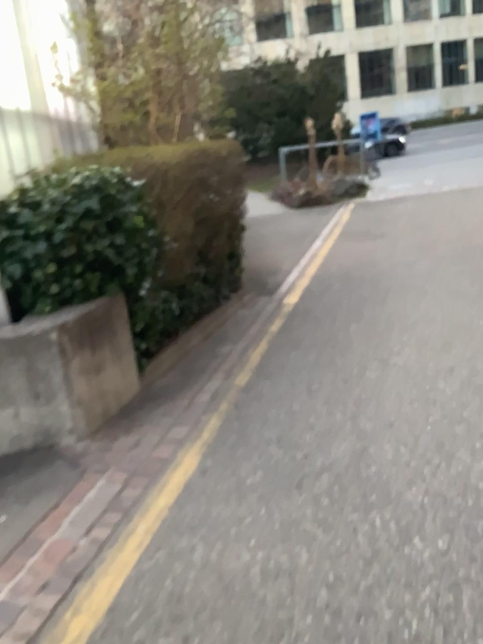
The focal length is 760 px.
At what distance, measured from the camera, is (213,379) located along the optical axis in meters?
4.93

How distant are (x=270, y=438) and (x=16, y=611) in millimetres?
1640

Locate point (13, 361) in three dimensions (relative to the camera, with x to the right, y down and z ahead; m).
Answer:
(-1.17, 0.20, 3.87)

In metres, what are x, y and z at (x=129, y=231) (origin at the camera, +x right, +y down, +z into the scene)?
(-0.69, -0.55, 4.66)

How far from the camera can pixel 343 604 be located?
7.70 feet

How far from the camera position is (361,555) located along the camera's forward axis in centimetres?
262

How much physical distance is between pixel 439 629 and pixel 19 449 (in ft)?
8.48

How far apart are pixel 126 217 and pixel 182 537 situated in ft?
7.53

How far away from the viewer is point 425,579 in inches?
95.6

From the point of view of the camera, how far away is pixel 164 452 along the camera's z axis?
3840 mm

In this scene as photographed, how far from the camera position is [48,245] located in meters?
4.12

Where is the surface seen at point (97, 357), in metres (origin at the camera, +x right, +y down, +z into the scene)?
(-0.83, 0.21, 4.34)

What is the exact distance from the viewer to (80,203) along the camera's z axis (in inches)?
168

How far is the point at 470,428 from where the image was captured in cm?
359

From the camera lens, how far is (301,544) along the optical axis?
2.75 m

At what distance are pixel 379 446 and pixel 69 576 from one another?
1.55 meters
